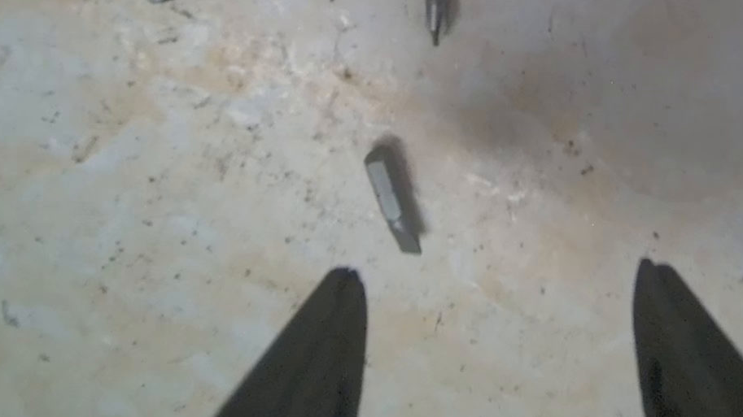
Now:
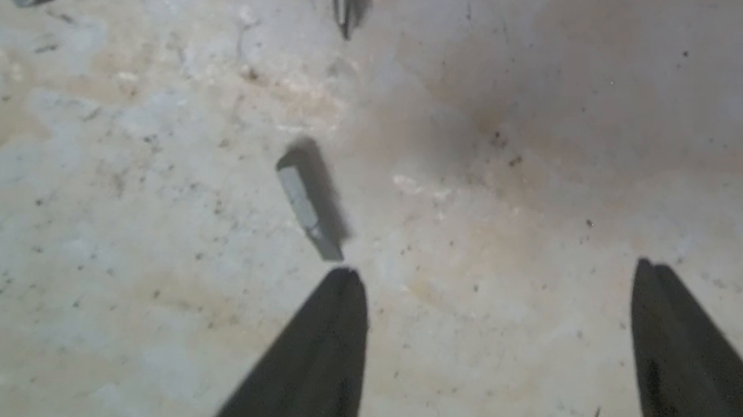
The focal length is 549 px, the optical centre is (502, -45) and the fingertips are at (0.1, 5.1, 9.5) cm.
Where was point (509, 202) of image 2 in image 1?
[578, 209]
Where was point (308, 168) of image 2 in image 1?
[393, 164]
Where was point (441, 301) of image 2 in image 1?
[509, 301]
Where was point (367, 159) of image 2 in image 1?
[447, 159]
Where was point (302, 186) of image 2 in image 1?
[388, 181]
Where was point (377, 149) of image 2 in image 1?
[457, 150]
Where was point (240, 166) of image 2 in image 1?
[330, 158]
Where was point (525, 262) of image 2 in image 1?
[591, 269]
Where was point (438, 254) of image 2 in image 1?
[508, 254]
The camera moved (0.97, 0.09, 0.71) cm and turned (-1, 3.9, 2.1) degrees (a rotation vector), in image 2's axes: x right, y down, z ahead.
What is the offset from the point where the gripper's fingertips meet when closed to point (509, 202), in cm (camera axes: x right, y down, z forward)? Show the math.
Match in image 1: (578, 209)
Lens distortion: small
Without the rotation = (578, 209) rotated by (1, -3.9, -2.1) degrees = (549, 193)
Disparity in x = 549 - 509 = 40 px
Pixels from centre = 549 - 502 = 47 px
Depth = (focal length * move right - pixels from centre * move ahead) / disparity = (549 * 0.97 - 47 * 0.71) / 40 = (532.53 - 33.37) / 40 = 499.16 / 40 = 12.5 cm
Right of the camera ≈ 0.1 cm
Down from the camera ≈ 5.2 cm
Offset = (right, down, depth) - fingertips = (0.1, 5.2, 12.5) - (0.1, 5.1, 9.5) = (0.0, 0.1, 3.0) cm
If I closed now, would that point be between the fingertips? no
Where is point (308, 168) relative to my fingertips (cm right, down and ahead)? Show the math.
Match in image 1: (393, 164)
Lens distortion: small
Without the rotation = (393, 164) rotated by (1, -3.9, -2.1) degrees = (362, 161)
Disparity in x = 362 - 308 = 54 px
Pixels from centre = 362 - 502 = -140 px
Depth = (focal length * move right - pixels from centre * move ahead) / disparity = (549 * 0.97 - (-140) * 0.71) / 54 = (532.53 - (-99.4)) / 54 = 631.93 / 54 = 11.7 cm
Right of the camera ≈ -4.1 cm
Down from the camera ≈ 4.2 cm
Offset = (right, down, depth) - fingertips = (-4.1, 4.2, 11.7) - (0.1, 5.1, 9.5) = (-4.2, -0.9, 2.2) cm
If I closed now, would that point be between the fingertips? no
